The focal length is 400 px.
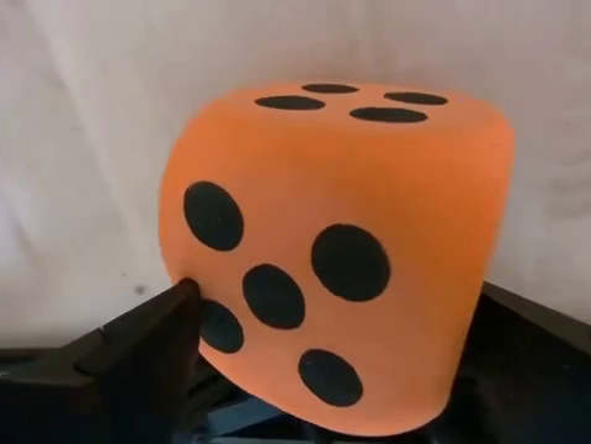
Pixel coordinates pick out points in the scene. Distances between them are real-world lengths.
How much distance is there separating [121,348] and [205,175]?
0.130 feet

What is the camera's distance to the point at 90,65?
157mm

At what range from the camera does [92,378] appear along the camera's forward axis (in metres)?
0.06

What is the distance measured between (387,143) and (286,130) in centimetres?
2.0

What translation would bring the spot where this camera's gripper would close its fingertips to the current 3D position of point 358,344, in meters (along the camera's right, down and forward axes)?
(0.005, 0.006, -0.027)

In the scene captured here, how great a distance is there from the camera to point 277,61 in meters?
0.14

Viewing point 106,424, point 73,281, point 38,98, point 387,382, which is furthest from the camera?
point 73,281

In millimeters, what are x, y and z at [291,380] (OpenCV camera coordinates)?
(-1, 38, 96)

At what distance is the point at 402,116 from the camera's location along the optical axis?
0.279 ft

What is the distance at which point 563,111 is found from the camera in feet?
0.45

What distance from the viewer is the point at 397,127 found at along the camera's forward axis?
7.6 cm

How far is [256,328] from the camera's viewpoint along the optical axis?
9.5 centimetres

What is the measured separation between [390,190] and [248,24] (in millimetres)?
101

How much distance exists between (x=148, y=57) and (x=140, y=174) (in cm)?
5.0

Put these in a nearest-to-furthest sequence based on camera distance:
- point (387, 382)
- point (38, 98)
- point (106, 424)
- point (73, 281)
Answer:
point (106, 424), point (387, 382), point (38, 98), point (73, 281)

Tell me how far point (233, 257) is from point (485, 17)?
112mm

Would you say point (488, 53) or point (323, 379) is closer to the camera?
point (323, 379)

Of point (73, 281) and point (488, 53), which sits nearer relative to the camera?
point (488, 53)

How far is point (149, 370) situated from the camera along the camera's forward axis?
0.07 metres

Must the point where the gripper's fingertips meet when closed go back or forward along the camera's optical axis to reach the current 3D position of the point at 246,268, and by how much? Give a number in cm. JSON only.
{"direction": "back", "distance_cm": 2.0}

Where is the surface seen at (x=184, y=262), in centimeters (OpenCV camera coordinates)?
(-2.8, 1.0, 10.0)

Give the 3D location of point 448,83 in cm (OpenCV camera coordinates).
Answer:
(5.3, -4.8, 13.9)

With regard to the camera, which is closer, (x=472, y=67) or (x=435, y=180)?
(x=435, y=180)

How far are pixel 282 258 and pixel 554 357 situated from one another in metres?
0.05

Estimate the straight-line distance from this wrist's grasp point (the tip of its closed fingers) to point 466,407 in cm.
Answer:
12.0

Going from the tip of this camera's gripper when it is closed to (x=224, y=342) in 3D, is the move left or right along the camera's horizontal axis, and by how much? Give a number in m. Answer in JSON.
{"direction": "left", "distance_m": 0.027}

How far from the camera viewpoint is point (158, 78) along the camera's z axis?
155mm
